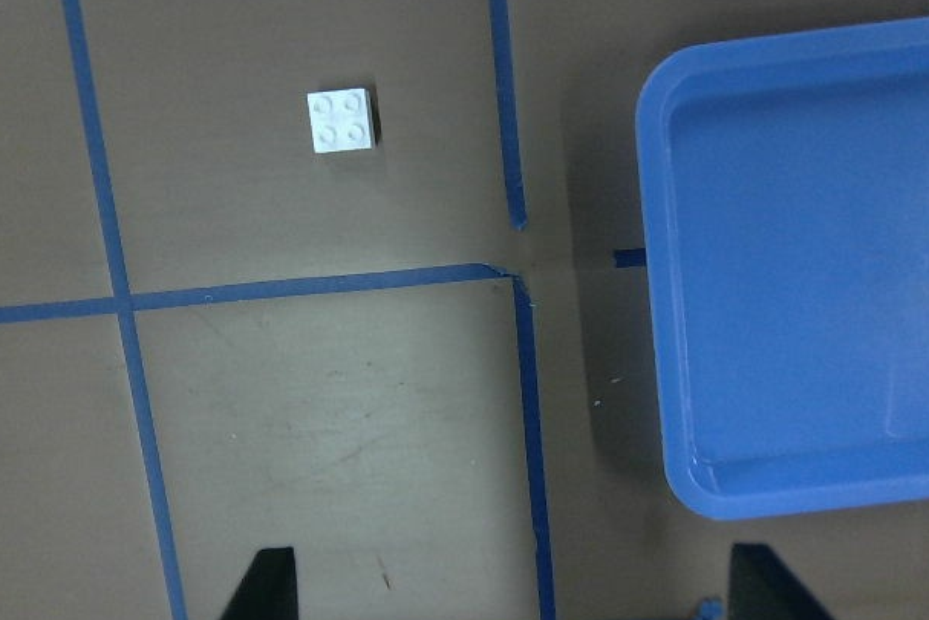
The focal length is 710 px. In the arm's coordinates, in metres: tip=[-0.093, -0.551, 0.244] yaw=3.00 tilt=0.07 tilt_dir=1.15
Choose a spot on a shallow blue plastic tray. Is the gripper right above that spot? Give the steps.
Shallow blue plastic tray: at (792, 150)
Spot straight below the gripper: (491, 318)
Gap right in the picture ~ 0.171 m
Gap up in the picture ~ 0.095 m
Picture right, in the arm's axes = (cos(yaw), sin(yaw)) = (cos(3.00), sin(3.00)) = (-0.990, 0.141)
Picture up, in the arm's axes = (-sin(yaw), cos(yaw)) = (-0.141, -0.990)
Move = gap right * picture right + gap up * picture up = 0.171 * (-0.990, 0.141) + 0.095 * (-0.141, -0.990) = (-0.183, -0.070) m
Target = tip + move = (-0.093, -0.551) + (-0.183, -0.070) = (-0.276, -0.621) m
Distance to move = sqrt((-0.183)**2 + (-0.070)**2) = 0.196 m
Lined up (within 0.02 m)? 0.196 >= 0.02, so no
